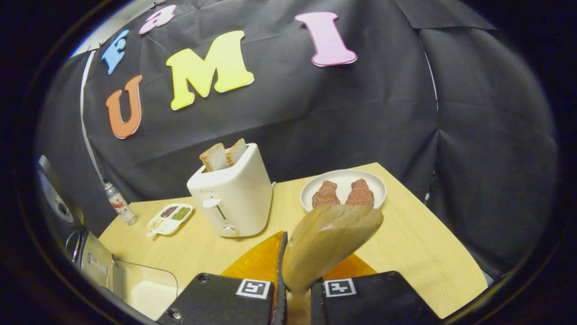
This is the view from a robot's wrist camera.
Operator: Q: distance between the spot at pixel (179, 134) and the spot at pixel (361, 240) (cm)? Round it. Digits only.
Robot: 74
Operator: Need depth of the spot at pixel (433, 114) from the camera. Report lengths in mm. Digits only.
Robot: 541
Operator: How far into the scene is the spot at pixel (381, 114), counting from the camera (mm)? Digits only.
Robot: 566
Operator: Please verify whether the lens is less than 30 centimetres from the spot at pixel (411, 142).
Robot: no
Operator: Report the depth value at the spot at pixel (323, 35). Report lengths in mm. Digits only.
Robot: 475
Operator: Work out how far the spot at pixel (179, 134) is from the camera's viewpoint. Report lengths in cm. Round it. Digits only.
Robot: 61
